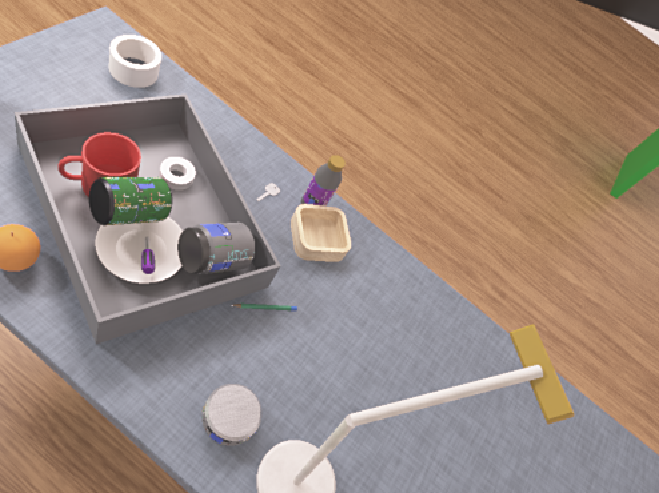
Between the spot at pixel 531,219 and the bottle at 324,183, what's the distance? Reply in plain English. My estimate is 181.8 cm.
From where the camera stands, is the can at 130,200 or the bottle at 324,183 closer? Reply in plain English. Pretty sure it's the can.
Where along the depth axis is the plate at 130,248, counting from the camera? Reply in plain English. 92.2 cm or so.
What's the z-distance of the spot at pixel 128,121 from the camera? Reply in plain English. Roughly 104.3 cm from the viewpoint.
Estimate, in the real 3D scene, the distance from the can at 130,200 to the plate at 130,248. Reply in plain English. About 10.4 cm, straight-line.
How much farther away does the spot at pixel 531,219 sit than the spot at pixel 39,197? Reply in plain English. By about 169.9 cm.
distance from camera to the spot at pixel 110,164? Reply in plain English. Maybe 99.8 cm.
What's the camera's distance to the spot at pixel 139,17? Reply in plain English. 237.1 cm.
